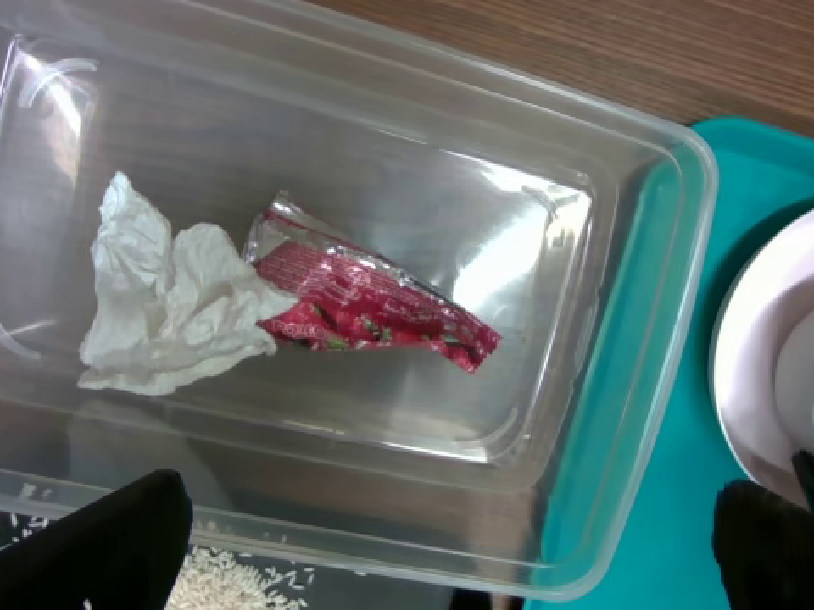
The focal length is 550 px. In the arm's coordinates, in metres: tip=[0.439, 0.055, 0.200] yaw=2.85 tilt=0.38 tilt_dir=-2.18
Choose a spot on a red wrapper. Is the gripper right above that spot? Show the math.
Red wrapper: pixel (368, 307)
Where the gripper would land: (407, 343)
Gap right in the image ~ -0.018 m
Gap up in the image ~ 0.018 m
Image right, in the arm's axes = (cos(yaw), sin(yaw)) = (cos(2.85), sin(2.85)) = (-0.958, 0.287)
Image up, in the arm's axes = (-sin(yaw), cos(yaw)) = (-0.287, -0.958)
Move = gap right * image right + gap up * image up = -0.018 * (-0.958, 0.287) + 0.018 * (-0.287, -0.958) = (0.012, -0.022) m
New position = tip + move = (0.439, 0.055) + (0.012, -0.022) = (0.451, 0.033) m
Length of the move = sqrt(0.012**2 + (-0.022)**2) = 0.025 m
Lined up (within 0.02 m)? 0.025 >= 0.02, so no
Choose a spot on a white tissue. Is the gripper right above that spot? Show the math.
White tissue: pixel (187, 299)
Where the gripper would land: (407, 343)
Gap right in the image ~ -0.095 m
Gap up in the image ~ 0.022 m
Image right, in the arm's axes = (cos(yaw), sin(yaw)) = (cos(2.85), sin(2.85)) = (-0.958, 0.287)
Image up, in the arm's axes = (-sin(yaw), cos(yaw)) = (-0.287, -0.958)
Move = gap right * image right + gap up * image up = -0.095 * (-0.958, 0.287) + 0.022 * (-0.287, -0.958) = (0.085, -0.048) m
New position = tip + move = (0.439, 0.055) + (0.085, -0.048) = (0.524, 0.007) m
Length of the move = sqrt(0.085**2 + (-0.048)**2) = 0.098 m
Lined up (within 0.02 m)? 0.098 >= 0.02, so no
